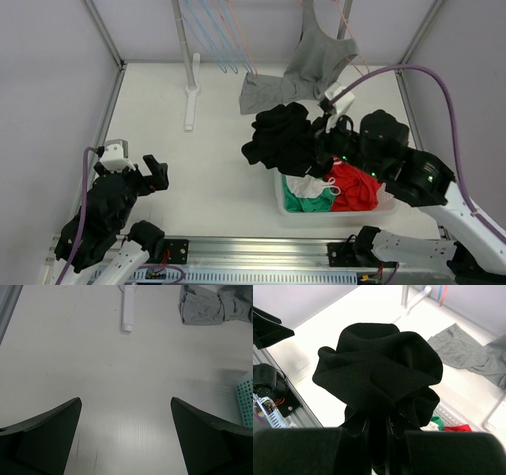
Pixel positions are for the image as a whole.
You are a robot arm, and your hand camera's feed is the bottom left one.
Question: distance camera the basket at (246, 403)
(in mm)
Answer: About 404 millimetres.

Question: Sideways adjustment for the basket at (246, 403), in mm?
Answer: Right 316 millimetres.

